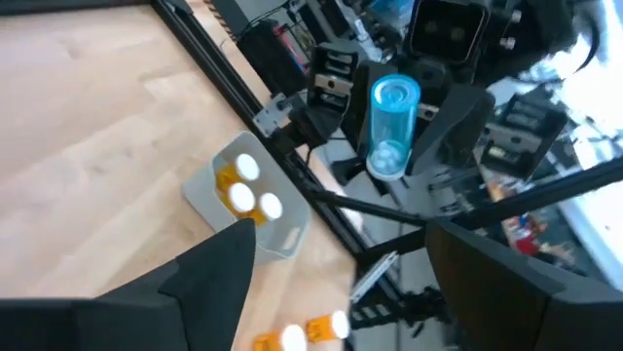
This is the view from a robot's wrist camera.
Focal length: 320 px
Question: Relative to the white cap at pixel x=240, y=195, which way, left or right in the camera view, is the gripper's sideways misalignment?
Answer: right

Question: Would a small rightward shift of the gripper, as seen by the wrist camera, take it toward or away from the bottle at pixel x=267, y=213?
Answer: away from

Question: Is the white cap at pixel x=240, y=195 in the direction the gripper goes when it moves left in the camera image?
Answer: yes

